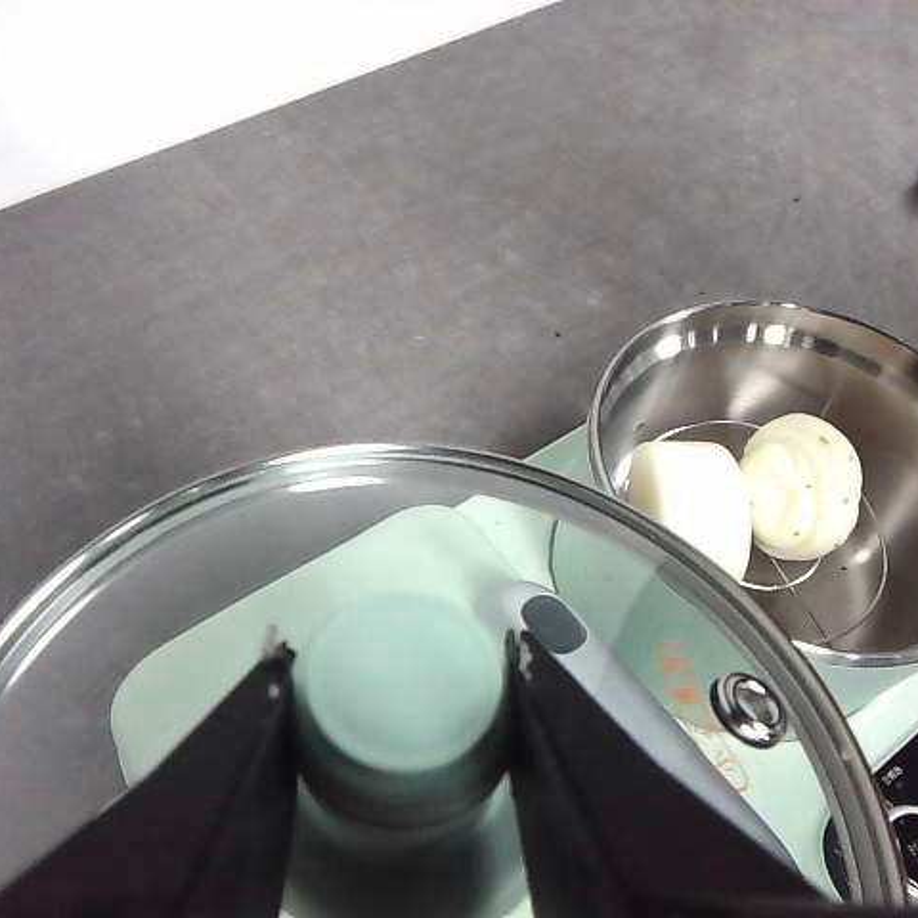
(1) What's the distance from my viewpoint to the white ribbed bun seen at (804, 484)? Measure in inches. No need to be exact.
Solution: Approx. 14 inches
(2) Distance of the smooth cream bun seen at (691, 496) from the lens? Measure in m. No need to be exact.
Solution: Approx. 0.34 meters
